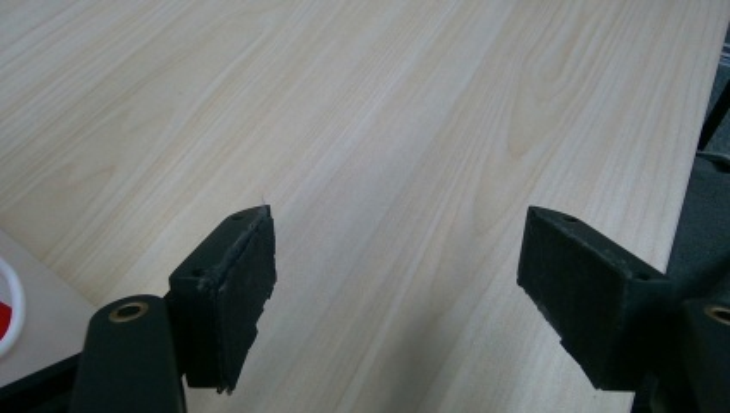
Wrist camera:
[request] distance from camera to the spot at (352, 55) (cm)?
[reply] around 20.8 cm
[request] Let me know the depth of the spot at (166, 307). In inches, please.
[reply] around 2.7 in
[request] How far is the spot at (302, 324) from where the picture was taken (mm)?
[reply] around 145 mm
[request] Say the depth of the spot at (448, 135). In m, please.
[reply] around 0.179 m
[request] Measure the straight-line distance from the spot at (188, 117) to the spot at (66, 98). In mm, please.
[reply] around 77 mm
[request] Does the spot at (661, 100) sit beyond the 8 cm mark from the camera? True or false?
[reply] true
